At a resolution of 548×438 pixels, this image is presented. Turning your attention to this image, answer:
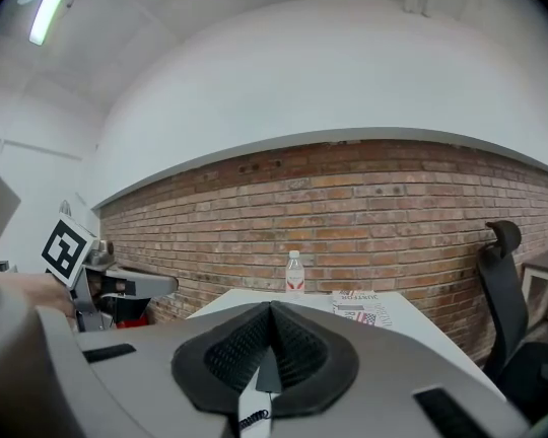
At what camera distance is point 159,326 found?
2.23 inches

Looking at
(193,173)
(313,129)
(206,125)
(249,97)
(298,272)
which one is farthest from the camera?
(193,173)

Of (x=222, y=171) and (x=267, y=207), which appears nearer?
(x=267, y=207)

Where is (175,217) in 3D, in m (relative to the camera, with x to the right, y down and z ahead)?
(-0.654, -0.015, 0.910)

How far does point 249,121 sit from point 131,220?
1357mm

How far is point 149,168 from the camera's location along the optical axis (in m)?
0.815

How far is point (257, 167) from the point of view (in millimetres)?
764

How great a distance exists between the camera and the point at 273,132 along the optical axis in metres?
0.596

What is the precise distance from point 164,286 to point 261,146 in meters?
0.656

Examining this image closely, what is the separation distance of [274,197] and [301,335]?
2.234 feet

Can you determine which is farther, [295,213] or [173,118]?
[173,118]

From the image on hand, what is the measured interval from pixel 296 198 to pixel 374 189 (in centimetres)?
35.4

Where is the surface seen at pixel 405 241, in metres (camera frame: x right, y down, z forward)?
(0.577, 0.094, 0.552)

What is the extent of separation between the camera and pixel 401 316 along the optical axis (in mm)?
357

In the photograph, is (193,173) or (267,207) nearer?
(267,207)

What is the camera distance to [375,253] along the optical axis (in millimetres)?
585

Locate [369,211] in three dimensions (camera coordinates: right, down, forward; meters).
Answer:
(0.416, -0.036, 0.607)

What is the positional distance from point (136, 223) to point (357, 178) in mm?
1640

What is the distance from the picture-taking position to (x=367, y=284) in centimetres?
58.2

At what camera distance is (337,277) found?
62.3 centimetres

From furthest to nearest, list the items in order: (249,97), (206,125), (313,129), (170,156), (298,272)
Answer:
(170,156) → (206,125) → (249,97) → (313,129) → (298,272)

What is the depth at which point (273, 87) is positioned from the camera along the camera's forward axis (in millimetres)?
606

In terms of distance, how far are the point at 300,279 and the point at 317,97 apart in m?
0.725
